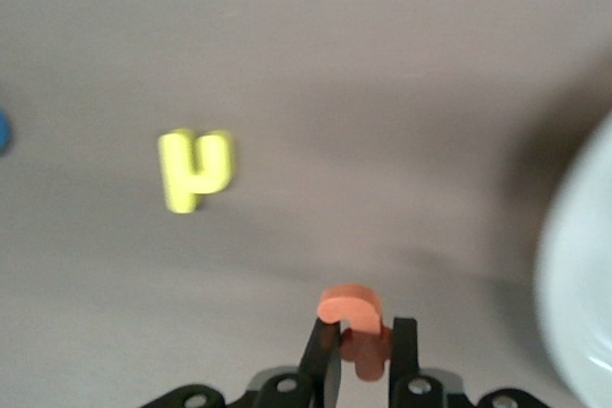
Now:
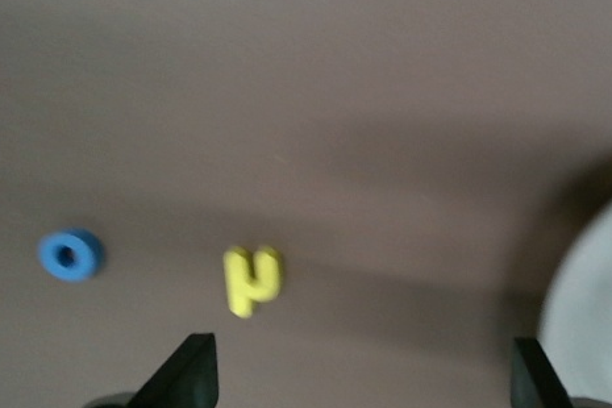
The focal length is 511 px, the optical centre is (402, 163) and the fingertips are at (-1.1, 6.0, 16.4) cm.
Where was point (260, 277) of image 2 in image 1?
[206, 165]
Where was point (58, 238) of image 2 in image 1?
out of view
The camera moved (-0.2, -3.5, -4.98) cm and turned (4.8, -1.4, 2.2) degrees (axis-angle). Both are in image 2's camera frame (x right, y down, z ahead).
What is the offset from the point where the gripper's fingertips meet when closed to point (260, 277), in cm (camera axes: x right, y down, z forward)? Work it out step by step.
In image 1: (206, 165)
Lens distortion: small
Without the rotation = (206, 165) rotated by (-4.8, 1.4, -2.2) degrees = (220, 215)
Shift in y = 215 - 277 = -62 px
Pixels from centre = 215 - 163 = 52 px
Depth = (focal length * move down - pixels from centre * move ahead) / shift = (511 * (-3.5) - 52 * (-4.98)) / (-62) = (-1788.5 - (-258.96)) / (-62) = -1529.54 / (-62) = 24.7 cm
Right of the camera = (x - centre x) * depth / focal length = (260 - 402) * 24.7 / 511 = -6.9 cm
Down from the camera = (y - centre y) * depth / focal length = (277 - 163) * 24.7 / 511 = 5.5 cm
Offset = (right, down, depth) - fingertips = (-6.9, 5.5, 24.7) - (-1.1, 6.0, 16.4) = (-5.8, -0.5, 8.3) cm
Between the fingers? no
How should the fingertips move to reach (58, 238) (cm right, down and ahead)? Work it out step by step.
In image 1: out of view, so can't triangulate
Estimated depth: about 23.8 cm
Right of the camera: about -16.2 cm
Down from the camera: about 3.5 cm
Offset = (right, down, depth) - fingertips = (-16.2, 3.5, 23.8) - (-1.1, 6.0, 16.4) = (-15.1, -2.5, 7.4) cm
Between the fingers? no
